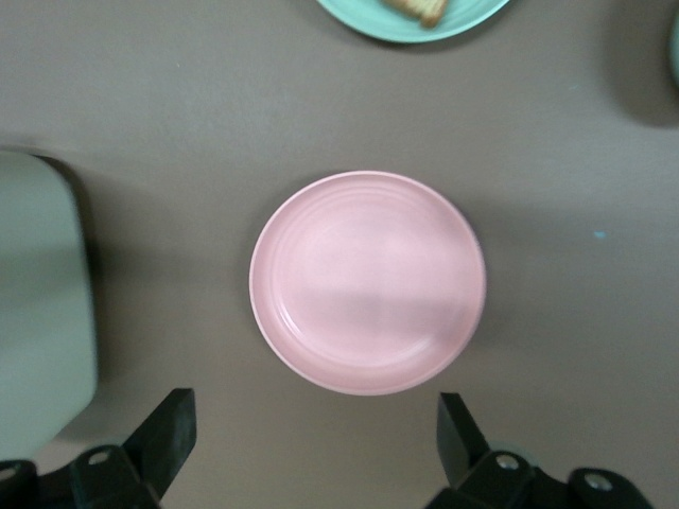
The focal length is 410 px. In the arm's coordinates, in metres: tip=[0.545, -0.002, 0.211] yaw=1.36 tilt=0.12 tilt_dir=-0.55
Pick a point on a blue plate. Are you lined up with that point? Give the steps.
Blue plate: pixel (373, 18)
Where the gripper would land: (340, 280)
Error right in the image ≈ 0.031 m
Error up in the image ≈ 0.209 m
Image right, in the arm's axes = (cos(yaw), sin(yaw)) = (cos(1.36), sin(1.36)) = (0.209, 0.978)
Image up, in the arm's axes = (-sin(yaw), cos(yaw)) = (-0.978, 0.209)
Move = error right × image right + error up × image up = 0.031 × (0.209, 0.978) + 0.209 × (-0.978, 0.209) = (-0.198, 0.074) m
Goal = tip + move = (0.545, -0.002) + (-0.198, 0.074) = (0.347, 0.072) m
Distance to move = √((-0.198)² + 0.074²) = 0.211 m
Lined up (within 0.02 m)? 0.211 ≥ 0.02, so no
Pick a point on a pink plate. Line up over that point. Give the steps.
Pink plate: pixel (368, 276)
Where the gripper would land: (340, 280)
Error right in the image ≈ 0.025 m
Error up in the image ≈ 0.004 m
Image right, in the arm's axes = (cos(yaw), sin(yaw)) = (cos(1.36), sin(1.36)) = (0.209, 0.978)
Image up, in the arm's axes = (-sin(yaw), cos(yaw)) = (-0.978, 0.209)
Move = error right × image right + error up × image up = 0.025 × (0.209, 0.978) + 0.004 × (-0.978, 0.209) = (0.001, 0.025) m
Goal = tip + move = (0.545, -0.002) + (0.001, 0.025) = (0.546, 0.023) m
Distance to move = √(0.001² + 0.025²) = 0.025 m
Lined up already (within 0.02 m)? 0.025 ≥ 0.02, so no
